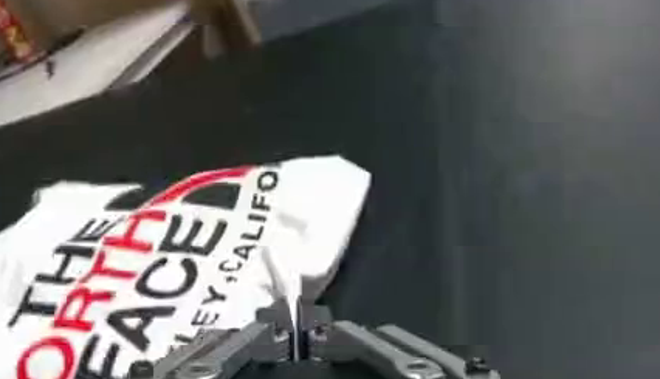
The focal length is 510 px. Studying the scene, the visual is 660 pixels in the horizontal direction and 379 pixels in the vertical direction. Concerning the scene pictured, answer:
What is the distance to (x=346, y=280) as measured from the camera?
0.807 feet

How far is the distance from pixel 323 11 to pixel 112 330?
11.696ft

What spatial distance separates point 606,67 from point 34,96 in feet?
2.99

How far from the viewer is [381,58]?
45.1 cm

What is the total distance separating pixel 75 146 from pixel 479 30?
43.8cm

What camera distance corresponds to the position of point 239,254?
0.26 metres

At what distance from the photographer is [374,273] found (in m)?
0.24

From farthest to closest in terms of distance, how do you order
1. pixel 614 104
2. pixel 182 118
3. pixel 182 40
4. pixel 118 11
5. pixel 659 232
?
pixel 118 11 → pixel 182 40 → pixel 182 118 → pixel 614 104 → pixel 659 232

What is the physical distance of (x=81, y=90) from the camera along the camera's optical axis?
0.80m

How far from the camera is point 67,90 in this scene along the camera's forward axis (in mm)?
835

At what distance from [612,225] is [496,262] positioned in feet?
0.16

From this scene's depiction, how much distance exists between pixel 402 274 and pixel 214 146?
0.775 feet

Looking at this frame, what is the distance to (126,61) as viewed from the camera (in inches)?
34.45

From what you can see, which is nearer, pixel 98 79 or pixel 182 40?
pixel 98 79

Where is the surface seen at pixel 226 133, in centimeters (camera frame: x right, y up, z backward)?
(-9.1, 4.9, -43.3)

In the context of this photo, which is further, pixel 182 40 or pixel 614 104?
pixel 182 40

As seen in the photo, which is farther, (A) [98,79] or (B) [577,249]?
(A) [98,79]

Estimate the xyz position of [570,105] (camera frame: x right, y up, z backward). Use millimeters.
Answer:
(133, 47, -299)

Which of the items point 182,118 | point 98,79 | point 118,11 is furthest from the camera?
point 118,11

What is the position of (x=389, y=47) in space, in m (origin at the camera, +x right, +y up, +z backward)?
(0.052, 0.128, -0.463)

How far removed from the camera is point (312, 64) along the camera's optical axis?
0.50m

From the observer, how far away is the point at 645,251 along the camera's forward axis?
0.685ft

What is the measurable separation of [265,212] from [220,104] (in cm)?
24.7
